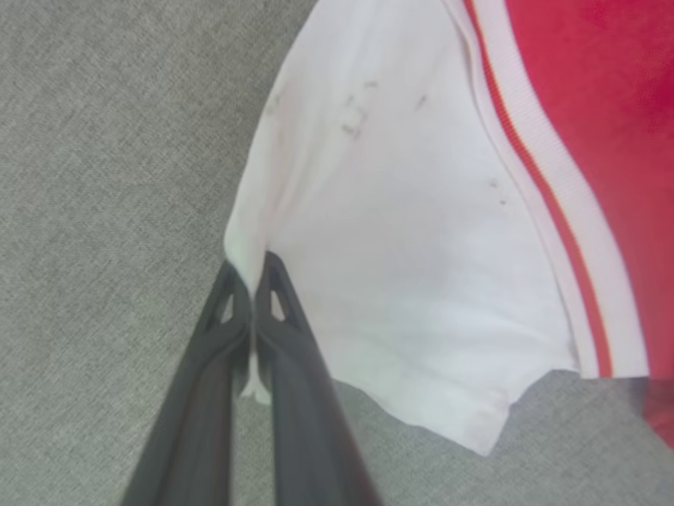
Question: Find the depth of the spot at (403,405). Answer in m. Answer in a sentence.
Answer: The range from the camera to the spot at (403,405) is 0.156 m.

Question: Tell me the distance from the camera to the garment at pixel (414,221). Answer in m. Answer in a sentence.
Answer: As far as I can tell, the garment at pixel (414,221) is 0.142 m from the camera.

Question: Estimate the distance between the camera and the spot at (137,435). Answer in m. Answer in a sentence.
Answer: The spot at (137,435) is at a depth of 0.154 m.

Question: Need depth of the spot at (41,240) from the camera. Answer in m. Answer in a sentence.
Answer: The z-distance from the camera to the spot at (41,240) is 0.141 m.

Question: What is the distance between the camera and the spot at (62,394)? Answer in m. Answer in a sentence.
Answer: Seen from the camera, the spot at (62,394) lies at a depth of 0.151 m.

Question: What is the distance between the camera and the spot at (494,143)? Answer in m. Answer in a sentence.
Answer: The distance between the lens and the spot at (494,143) is 0.141 m.

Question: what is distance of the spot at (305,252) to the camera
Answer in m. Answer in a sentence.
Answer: Relative to the camera, the spot at (305,252) sits at a depth of 0.140 m.

